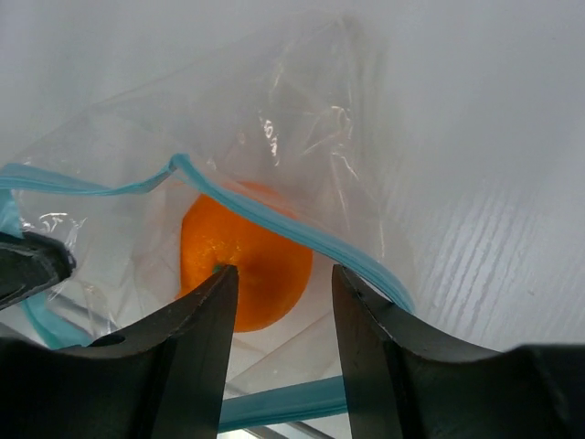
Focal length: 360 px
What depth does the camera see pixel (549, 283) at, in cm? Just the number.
18.6
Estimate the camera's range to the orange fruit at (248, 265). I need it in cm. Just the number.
15.8
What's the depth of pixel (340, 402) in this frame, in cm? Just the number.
16.9
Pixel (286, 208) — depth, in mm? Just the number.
211
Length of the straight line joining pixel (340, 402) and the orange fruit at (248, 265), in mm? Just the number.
80
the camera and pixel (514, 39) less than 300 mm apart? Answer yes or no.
yes
